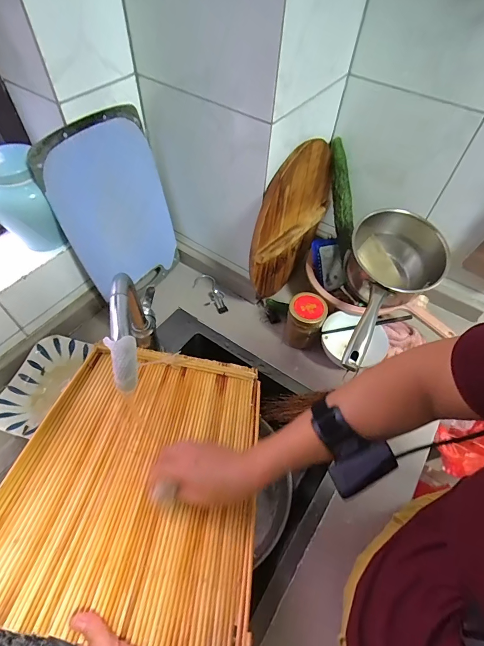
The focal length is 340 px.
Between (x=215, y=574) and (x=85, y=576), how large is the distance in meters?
0.149

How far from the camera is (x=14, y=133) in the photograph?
22.27 inches

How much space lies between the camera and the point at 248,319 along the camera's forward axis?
2.426ft

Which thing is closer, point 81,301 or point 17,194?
point 17,194

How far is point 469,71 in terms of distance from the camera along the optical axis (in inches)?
27.55

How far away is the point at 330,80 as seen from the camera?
0.647 metres

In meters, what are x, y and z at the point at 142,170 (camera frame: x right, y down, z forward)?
(-0.183, -0.282, 0.632)

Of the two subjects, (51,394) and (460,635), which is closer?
(460,635)

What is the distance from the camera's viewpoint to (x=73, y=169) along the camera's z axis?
54.2cm

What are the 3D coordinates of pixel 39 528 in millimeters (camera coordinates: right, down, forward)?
(-242, 245, 408)

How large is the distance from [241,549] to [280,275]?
0.492 meters

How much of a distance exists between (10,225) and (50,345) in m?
0.221

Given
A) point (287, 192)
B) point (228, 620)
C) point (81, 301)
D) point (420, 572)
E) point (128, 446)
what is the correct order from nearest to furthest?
point (420, 572)
point (228, 620)
point (128, 446)
point (287, 192)
point (81, 301)

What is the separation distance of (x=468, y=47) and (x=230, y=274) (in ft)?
1.969

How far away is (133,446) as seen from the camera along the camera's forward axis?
0.502 m

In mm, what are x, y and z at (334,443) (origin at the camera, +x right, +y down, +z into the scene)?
(102, 132, 378)

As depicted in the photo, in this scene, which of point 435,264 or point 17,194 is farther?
point 435,264

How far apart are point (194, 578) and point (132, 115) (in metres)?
0.691

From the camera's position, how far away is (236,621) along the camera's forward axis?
39.2cm

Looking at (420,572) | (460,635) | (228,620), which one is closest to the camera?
(460,635)

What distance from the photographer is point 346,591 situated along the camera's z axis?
409 millimetres

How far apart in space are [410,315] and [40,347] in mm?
712

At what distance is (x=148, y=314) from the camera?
65.8 centimetres
